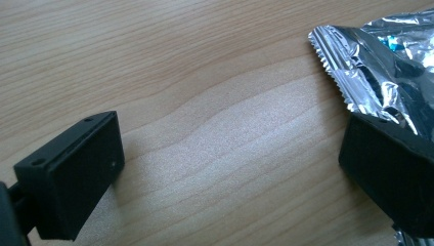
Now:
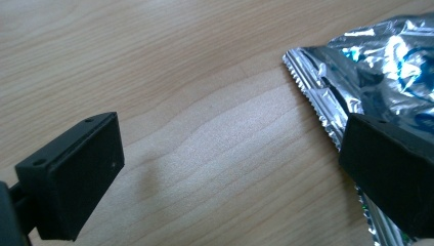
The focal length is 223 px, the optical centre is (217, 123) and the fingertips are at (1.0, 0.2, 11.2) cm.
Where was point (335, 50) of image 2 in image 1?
[370, 35]
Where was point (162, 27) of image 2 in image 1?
[177, 4]
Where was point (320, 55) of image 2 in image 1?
[353, 36]
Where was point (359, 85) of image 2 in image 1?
[394, 75]
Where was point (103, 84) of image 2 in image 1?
[107, 61]
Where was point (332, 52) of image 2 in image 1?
[366, 36]
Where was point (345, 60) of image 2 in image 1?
[381, 46]
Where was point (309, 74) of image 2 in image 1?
[338, 53]
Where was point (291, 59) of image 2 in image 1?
[318, 37]
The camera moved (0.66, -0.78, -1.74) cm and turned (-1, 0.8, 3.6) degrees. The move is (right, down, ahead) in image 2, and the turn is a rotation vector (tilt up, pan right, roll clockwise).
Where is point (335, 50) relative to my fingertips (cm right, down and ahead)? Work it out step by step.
In image 1: (370, 35)
Lens distortion: small
Corrected for the turn = (370, 35) rotated by (1, -0.8, -3.6) degrees = (361, 22)
Parallax in y = 22 − 50 = -28 px
Pixels from centre = 22 − 123 = -101 px
Depth = (focal length × move down − pixels from centre × move ahead) ÷ parallax = (223 × (-0.78) − (-101) × (-1.74)) ÷ (-28) = (-173.94 − 175.74) ÷ (-28) = -349.68 ÷ (-28) = 12.5 cm
Right of the camera = (x − centre x) × depth ÷ focal length = (335 − 217) × 12.5 ÷ 223 = 6.6 cm
Down from the camera = (y − centre y) × depth ÷ focal length = (50 − 123) × 12.5 ÷ 223 = -4.1 cm
From the fingertips = (right, down, depth) − fingertips = (6.6, -4.1, 12.5) − (1.0, 0.2, 11.2) = (5.6, -4.3, 1.3) cm
Between the fingers? no
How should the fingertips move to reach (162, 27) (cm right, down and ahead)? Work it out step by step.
In image 1: (177, 4)
Lens distortion: small
Corrected for the turn = (177, 4) rotated by (1, -0.8, -3.6) degrees = (166, 1)
Parallax in y = 1 − 27 = -26 px
Pixels from centre = 1 − 123 = -122 px
Depth = (focal length × move down − pixels from centre × move ahead) ÷ parallax = (223 × (-0.78) − (-122) × (-1.74)) ÷ (-26) = (-173.94 − 212.28) ÷ (-26) = -386.22 ÷ (-26) = 14.9 cm
Right of the camera = (x − centre x) × depth ÷ focal length = (162 − 217) × 14.9 ÷ 223 = -3.7 cm
Down from the camera = (y − centre y) × depth ÷ focal length = (27 − 123) × 14.9 ÷ 223 = -6.4 cm
From the fingertips = (right, down, depth) − fingertips = (-3.7, -6.4, 14.9) − (1.0, 0.2, 11.2) = (-4.7, -6.6, 3.7) cm
Between the fingers? no
